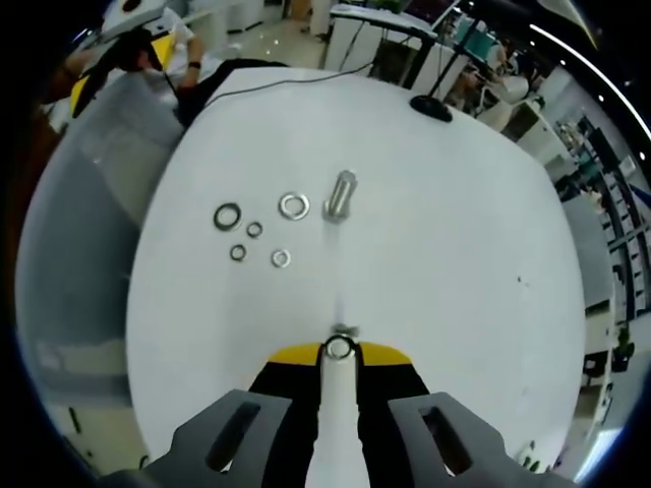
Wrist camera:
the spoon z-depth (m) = not in the image
the large bolt distance from lens (m) = 0.20
